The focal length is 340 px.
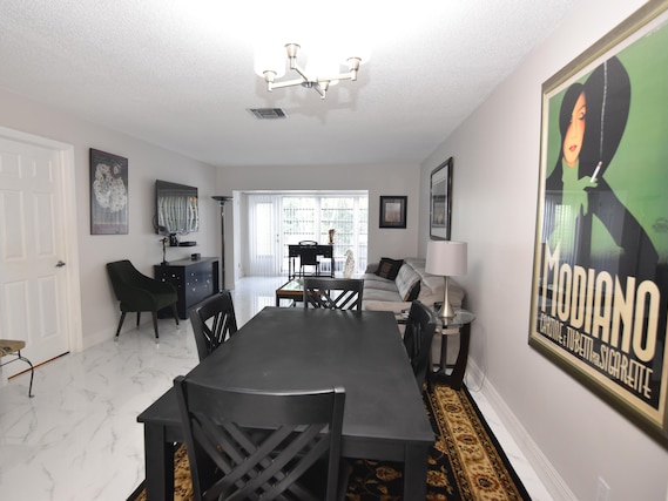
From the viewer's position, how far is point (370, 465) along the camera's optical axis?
189 cm

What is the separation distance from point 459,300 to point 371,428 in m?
2.29

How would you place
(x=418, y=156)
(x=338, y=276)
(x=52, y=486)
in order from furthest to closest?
(x=338, y=276), (x=418, y=156), (x=52, y=486)

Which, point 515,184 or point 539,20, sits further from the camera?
point 515,184

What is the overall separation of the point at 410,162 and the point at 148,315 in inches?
190

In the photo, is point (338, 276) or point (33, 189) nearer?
point (33, 189)

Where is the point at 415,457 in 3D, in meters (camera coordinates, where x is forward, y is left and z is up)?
(1.03, -0.24, -0.62)

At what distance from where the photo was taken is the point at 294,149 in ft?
16.5

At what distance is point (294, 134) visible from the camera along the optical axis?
4153mm

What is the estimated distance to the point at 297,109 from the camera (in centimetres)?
325

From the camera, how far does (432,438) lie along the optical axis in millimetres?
1007

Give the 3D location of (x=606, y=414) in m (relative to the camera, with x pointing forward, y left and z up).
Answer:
(1.37, -1.07, -0.65)

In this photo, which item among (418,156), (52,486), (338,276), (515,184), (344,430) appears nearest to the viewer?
(344,430)

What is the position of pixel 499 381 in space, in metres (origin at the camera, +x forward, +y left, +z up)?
(2.48, -1.19, -0.94)

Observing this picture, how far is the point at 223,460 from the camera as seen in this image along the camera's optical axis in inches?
39.6

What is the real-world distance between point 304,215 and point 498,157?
6271 millimetres

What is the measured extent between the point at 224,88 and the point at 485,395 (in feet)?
10.3

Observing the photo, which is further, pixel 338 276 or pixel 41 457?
pixel 338 276

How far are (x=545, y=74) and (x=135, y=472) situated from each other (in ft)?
10.2

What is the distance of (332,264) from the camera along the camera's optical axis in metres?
7.18

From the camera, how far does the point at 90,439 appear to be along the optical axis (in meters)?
2.10

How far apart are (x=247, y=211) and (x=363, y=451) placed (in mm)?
7887

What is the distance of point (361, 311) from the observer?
2.47 m
